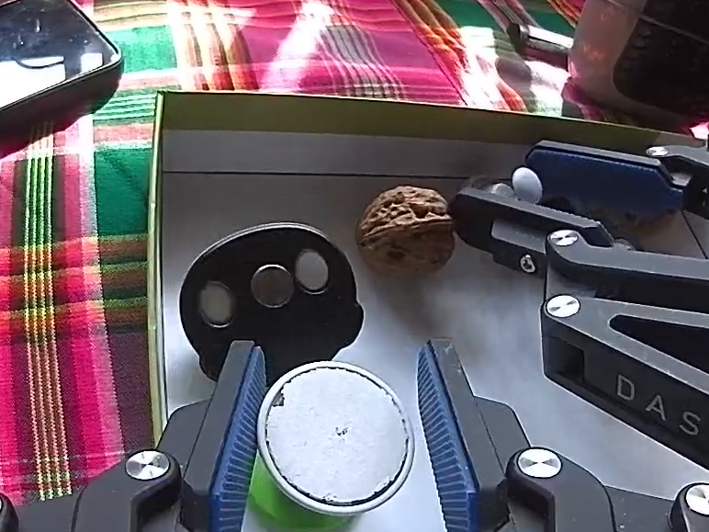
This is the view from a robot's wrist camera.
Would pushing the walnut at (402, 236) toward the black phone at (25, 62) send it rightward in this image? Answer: no
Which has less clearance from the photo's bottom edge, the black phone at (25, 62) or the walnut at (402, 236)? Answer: the walnut
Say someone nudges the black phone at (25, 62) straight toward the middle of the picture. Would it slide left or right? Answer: right
